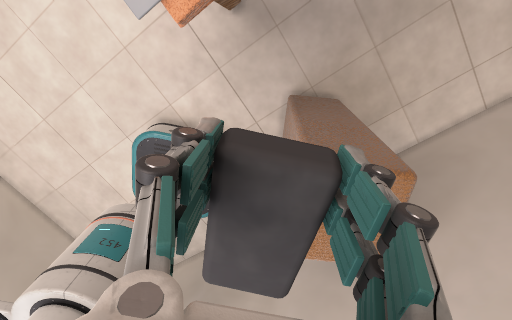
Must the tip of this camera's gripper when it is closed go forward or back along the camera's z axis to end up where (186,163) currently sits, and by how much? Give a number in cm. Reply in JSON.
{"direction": "back", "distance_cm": 5.0}

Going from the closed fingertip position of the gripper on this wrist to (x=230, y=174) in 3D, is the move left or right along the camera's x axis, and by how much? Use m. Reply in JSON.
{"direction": "left", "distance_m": 0.024}

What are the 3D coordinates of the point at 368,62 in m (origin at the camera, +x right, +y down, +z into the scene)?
(0.530, -0.459, 1.217)

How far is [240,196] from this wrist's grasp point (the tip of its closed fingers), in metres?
0.021

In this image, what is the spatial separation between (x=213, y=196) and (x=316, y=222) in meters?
0.061

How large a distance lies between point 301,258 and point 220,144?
9.4 centimetres

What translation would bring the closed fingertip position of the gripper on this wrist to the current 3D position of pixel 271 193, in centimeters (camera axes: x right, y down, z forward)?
(-0.2, 0.7, -0.8)

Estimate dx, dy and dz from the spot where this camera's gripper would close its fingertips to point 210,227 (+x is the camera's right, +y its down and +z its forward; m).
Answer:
(-0.039, 0.031, 0.016)

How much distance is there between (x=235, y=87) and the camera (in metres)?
1.304

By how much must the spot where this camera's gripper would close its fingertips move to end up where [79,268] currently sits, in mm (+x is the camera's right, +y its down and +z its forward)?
(-438, 251, 478)

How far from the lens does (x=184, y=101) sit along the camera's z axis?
1.350m

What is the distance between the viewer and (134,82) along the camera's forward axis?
1.324m

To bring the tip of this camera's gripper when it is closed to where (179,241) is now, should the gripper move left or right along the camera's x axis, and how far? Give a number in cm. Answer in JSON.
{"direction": "left", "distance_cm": 4.4}

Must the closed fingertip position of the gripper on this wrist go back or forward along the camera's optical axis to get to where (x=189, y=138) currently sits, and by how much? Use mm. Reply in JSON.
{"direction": "back", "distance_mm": 30}

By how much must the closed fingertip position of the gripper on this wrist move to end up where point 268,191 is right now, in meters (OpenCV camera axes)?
(-0.004, 0.005, -0.008)

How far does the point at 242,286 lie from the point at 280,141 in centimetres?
12.0

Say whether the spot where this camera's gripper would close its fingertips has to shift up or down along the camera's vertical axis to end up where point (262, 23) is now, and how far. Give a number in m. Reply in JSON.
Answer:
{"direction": "up", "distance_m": 0.632}

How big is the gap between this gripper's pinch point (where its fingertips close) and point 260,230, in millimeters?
34

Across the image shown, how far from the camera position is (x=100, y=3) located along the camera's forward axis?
46.44 inches

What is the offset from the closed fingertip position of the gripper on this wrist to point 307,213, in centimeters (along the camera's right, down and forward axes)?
(1.8, 1.8, -0.3)
